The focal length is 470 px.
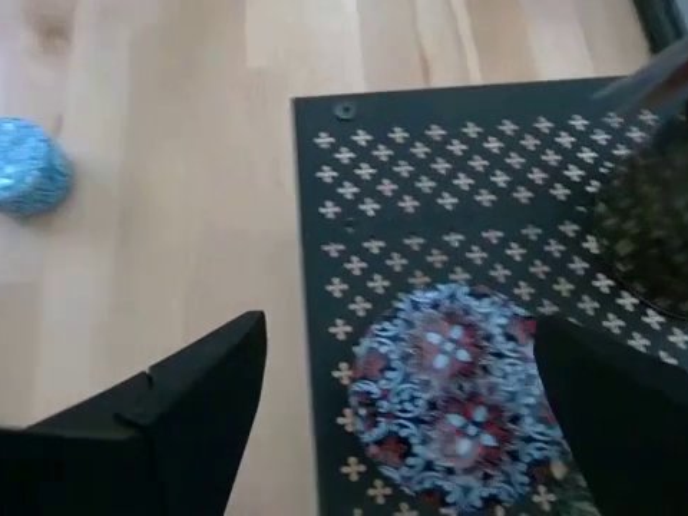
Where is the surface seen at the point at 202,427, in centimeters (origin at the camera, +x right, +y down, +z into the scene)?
(-2.2, 2.7, 7.4)

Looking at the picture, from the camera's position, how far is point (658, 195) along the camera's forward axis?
14.8cm

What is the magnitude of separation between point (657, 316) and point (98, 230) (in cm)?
33.7

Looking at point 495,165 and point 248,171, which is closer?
point 495,165

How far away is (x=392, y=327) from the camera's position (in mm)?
136

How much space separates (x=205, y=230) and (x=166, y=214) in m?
0.031

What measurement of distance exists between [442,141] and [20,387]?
0.981 ft

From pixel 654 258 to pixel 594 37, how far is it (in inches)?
12.01

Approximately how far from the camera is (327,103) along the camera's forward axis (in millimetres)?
204

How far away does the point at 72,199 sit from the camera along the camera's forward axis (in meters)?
0.341

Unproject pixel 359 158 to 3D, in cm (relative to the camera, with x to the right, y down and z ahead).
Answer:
(0.6, -4.2, 19.5)

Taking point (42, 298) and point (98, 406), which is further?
point (42, 298)

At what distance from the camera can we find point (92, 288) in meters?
0.320

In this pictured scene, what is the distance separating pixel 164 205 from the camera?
33.9cm

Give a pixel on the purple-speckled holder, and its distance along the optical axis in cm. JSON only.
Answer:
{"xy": [457, 394], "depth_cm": 12.7}

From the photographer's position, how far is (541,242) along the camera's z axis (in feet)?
0.602

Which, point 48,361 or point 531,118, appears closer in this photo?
point 531,118

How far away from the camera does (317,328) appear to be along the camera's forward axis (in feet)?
0.571
